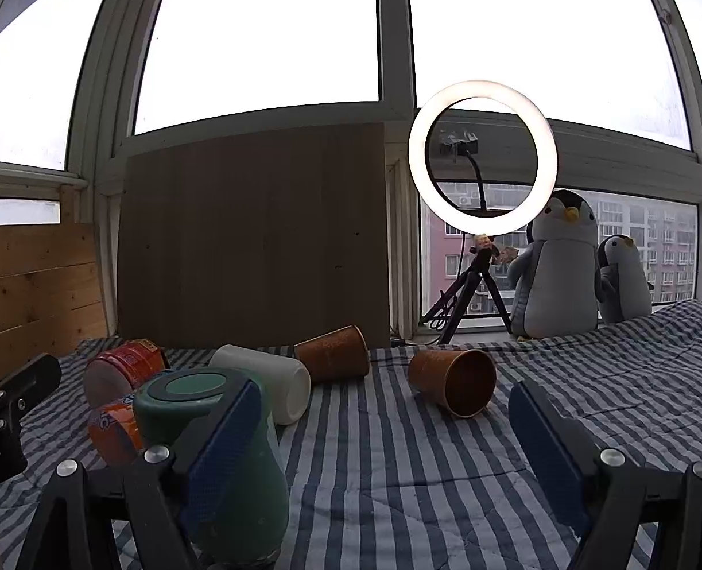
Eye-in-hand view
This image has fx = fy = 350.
Tell me the depth offset from the striped blanket near (439, 491) to the tripod near (473, 282).
=> It's 339 millimetres farther away.
camera to point (609, 108) distance pls
=> 602 millimetres from the camera.
What is the true 3D distance from the tripod near (473, 282) to point (312, 249)?
=> Somewhere around 274 millimetres.
